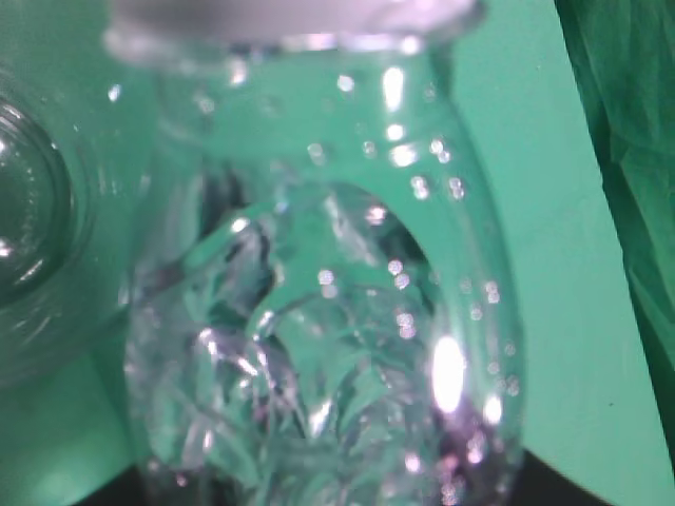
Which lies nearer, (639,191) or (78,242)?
(78,242)

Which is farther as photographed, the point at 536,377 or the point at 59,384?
the point at 536,377

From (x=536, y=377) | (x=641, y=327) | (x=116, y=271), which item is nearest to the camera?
(x=116, y=271)

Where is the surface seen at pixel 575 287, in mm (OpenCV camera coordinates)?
(169, 38, 373)

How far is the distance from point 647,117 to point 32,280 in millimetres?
383

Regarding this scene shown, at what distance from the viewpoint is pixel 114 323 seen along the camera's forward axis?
0.189 meters

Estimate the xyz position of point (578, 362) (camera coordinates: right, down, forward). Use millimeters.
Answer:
(168, 90, 367)

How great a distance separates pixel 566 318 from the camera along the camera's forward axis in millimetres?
364

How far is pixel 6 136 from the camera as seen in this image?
17.5 cm

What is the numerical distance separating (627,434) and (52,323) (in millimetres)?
397

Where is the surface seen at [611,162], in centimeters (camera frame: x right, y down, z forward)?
(20.2, -5.3, 38.8)

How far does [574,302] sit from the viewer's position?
0.371 metres

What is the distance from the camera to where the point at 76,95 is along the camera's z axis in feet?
0.630

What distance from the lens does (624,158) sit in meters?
0.381

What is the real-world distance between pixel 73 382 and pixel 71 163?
7.6cm

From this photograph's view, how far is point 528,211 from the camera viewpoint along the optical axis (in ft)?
1.166

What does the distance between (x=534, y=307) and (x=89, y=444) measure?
0.904 ft

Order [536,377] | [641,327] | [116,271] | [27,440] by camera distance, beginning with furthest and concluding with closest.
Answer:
[641,327], [536,377], [116,271], [27,440]

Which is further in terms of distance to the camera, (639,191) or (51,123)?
(639,191)

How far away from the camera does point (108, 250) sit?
19.3cm

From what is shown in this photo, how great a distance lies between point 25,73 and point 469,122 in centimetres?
24.8

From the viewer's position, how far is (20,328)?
169 mm

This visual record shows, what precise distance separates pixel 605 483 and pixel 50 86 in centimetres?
41.7
